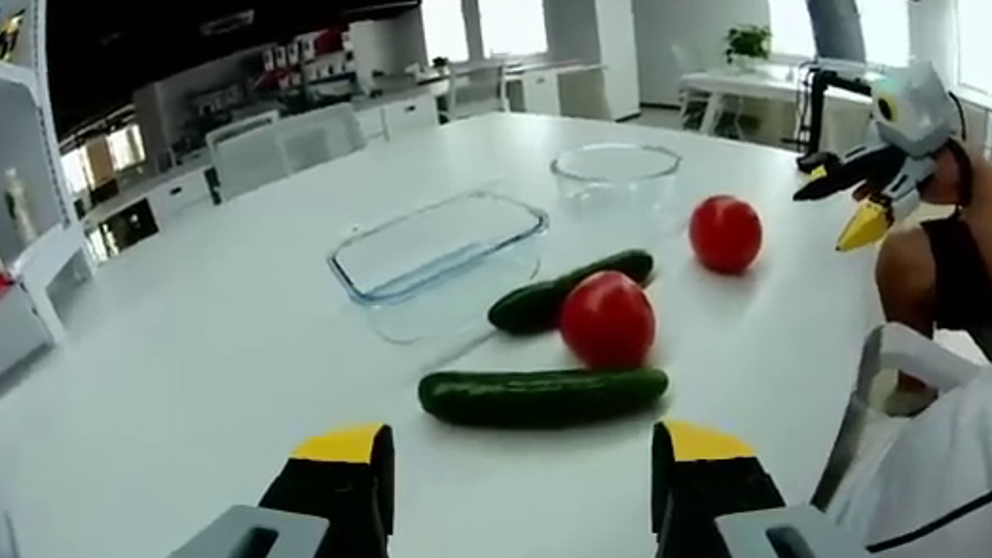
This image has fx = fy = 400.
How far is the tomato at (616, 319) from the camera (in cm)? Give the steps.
Physical size: about 6.6 cm
Endpoints: (558, 319), (655, 319)
Size in pixels = 655 - 558 = 97 px
Distance = focal length * physical size / size in pixels = 400 * 6.6 / 97 = 27.2 cm
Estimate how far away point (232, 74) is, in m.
4.767
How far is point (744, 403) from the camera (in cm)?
21.7
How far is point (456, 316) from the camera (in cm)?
35.0
